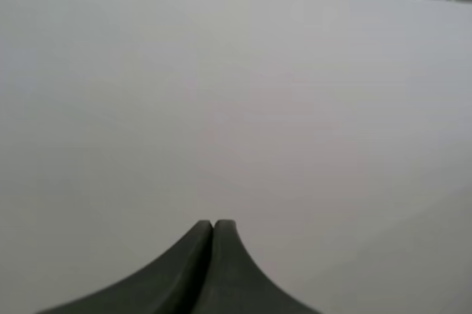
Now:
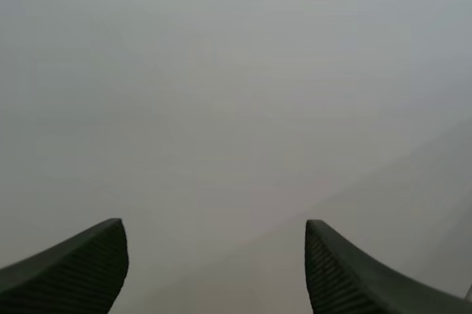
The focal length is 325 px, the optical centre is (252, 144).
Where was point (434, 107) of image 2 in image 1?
[428, 176]
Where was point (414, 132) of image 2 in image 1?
[413, 197]
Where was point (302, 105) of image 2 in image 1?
[315, 172]
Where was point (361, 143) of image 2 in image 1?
[367, 206]
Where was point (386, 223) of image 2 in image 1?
[397, 285]
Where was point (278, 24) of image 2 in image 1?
[296, 109]
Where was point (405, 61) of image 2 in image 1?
[398, 138]
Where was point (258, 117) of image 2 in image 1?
[279, 181]
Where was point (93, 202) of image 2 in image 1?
[136, 251]
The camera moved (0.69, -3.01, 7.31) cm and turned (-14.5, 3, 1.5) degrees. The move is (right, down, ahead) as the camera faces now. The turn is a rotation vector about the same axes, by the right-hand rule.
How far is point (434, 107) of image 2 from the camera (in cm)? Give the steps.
In image 1: (428, 176)
Lens distortion: small
Corrected for the turn = (428, 176) rotated by (14.5, -3, -1.5) degrees = (408, 89)
Parallax in x = 408 - 434 = -26 px
Pixels from centre = 408 - 252 = 156 px
Depth = (focal length * move right - pixels from centre * move ahead) / parallax = (325 * 0.69 - 156 * 7.31) / (-26) = (224.25 - 1140.36) / (-26) = -916.11 / (-26) = 35.2 cm
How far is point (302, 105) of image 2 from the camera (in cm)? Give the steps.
In image 1: (315, 172)
Lens distortion: small
Corrected for the turn = (315, 172) rotated by (14.5, -3, -1.5) degrees = (298, 88)
Parallax in y = 88 - 105 = -17 px
Pixels from centre = 88 - 144 = -56 px
Depth = (focal length * move down - pixels from centre * move ahead) / parallax = (325 * (-3.01) - (-56) * 7.31) / (-17) = (-978.25 - (-409.36)) / (-17) = -568.89 / (-17) = 33.5 cm
